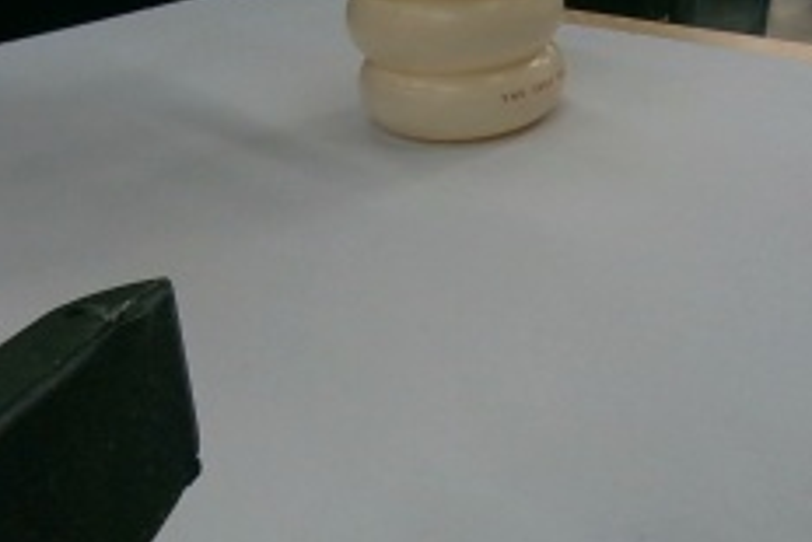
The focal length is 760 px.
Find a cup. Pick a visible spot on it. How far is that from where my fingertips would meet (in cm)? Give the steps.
Where the fingertips would meet: at (572, 376), depth ≈ 11.2 cm
Cup: at (460, 33), depth ≈ 33.0 cm
Ahead = object depth - fingertip depth = 33.0 - 11.2 = 21.8 cm
Right of the fingertips ≈ -3.1 cm
Down from the fingertips ≈ -13.3 cm
Distance = sqrt(ahead^2 + right^2 + down^2) = sqrt(21.8^2 + (-3.1)^2 + (-13.3)^2) = 25.7 cm
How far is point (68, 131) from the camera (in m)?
0.414
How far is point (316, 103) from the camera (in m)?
0.425
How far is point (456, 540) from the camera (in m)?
0.173
